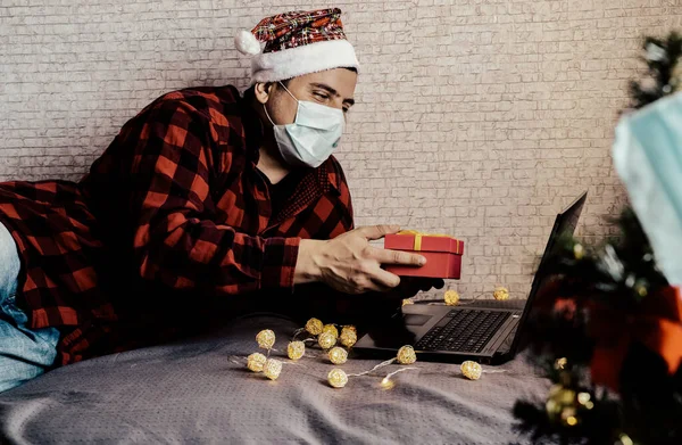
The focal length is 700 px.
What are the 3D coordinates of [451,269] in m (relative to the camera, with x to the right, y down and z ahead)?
(0.19, 0.08, 1.20)

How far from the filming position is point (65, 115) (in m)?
1.79

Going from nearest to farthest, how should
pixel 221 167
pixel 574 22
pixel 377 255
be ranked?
1. pixel 377 255
2. pixel 221 167
3. pixel 574 22

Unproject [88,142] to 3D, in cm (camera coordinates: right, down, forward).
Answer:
(-65, -20, 180)

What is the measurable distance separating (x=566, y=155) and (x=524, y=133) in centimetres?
12

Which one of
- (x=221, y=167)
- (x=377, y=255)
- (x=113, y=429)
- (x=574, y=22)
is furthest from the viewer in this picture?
(x=574, y=22)

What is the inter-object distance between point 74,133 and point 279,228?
64 centimetres

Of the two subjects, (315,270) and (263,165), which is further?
(263,165)

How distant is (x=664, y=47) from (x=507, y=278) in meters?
1.39

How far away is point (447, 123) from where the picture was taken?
173 cm

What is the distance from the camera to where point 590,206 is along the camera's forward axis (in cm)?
172

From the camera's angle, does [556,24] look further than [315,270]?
Yes

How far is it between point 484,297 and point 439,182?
0.32 metres

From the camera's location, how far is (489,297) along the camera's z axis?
179 cm

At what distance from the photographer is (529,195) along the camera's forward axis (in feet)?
5.68

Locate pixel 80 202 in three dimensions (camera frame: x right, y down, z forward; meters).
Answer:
(-0.53, -0.04, 1.42)

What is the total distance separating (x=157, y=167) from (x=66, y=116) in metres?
0.66

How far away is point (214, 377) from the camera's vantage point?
3.38ft

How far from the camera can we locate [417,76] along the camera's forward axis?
1.72 meters

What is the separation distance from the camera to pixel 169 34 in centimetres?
175

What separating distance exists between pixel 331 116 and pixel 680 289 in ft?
3.69

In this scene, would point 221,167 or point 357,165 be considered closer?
point 221,167

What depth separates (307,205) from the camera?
1.58m
